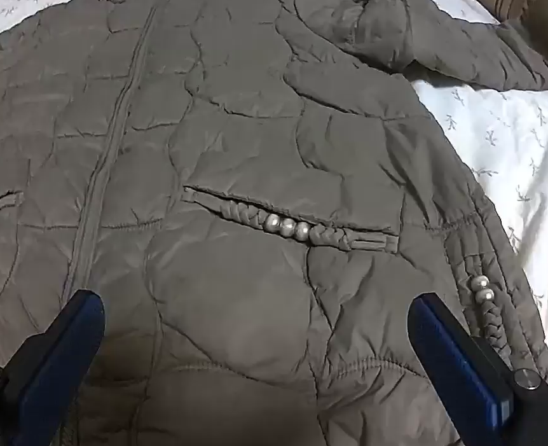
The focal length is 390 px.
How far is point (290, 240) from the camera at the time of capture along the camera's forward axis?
0.786 ft

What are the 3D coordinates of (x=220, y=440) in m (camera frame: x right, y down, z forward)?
(-0.024, 0.106, 0.168)

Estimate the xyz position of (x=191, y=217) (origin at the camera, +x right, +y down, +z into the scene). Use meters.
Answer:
(-0.051, -0.003, 0.239)

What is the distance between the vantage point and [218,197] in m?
0.25

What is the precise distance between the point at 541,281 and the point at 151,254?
261 mm

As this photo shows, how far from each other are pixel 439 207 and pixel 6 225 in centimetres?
29.5

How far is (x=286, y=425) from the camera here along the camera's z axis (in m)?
0.18

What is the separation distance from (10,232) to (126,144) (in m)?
0.11

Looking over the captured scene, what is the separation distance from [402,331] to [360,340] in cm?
2.3

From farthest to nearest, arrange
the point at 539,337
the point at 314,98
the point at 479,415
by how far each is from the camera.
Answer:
1. the point at 314,98
2. the point at 539,337
3. the point at 479,415

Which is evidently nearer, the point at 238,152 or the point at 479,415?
the point at 479,415

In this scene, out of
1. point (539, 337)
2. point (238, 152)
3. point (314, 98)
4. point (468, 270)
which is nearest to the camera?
point (539, 337)

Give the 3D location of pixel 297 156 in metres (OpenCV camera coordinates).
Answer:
(0.017, -0.047, 0.273)

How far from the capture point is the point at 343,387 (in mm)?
192

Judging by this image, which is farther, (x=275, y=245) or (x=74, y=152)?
(x=74, y=152)

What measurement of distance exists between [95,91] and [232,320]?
0.855 ft

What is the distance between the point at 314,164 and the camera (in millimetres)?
268

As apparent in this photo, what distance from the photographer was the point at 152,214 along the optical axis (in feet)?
0.78

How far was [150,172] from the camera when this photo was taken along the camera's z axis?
0.26 metres

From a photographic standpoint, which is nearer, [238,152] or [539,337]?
[539,337]

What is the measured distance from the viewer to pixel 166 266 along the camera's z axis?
0.21 meters

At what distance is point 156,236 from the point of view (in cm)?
22.8

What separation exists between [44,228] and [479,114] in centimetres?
40.9
